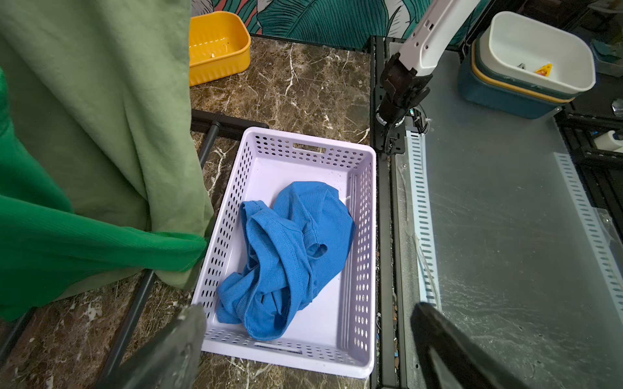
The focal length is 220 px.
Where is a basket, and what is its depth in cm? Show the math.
Position in the image: (327, 339)
Opposite edges: (211, 236), (375, 264)
Apparent size = √((375 - 211)² + (264 - 236)²) = 166 px
True size ≈ 25.6 cm
Depth = focal length · true size / apparent size = 220 · 25.6 / 166 = 33.9 cm
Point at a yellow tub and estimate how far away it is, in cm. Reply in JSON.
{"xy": [219, 42], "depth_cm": 62.7}
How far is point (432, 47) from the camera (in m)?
0.359
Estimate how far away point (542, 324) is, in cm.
39.1
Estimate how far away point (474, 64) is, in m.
0.544
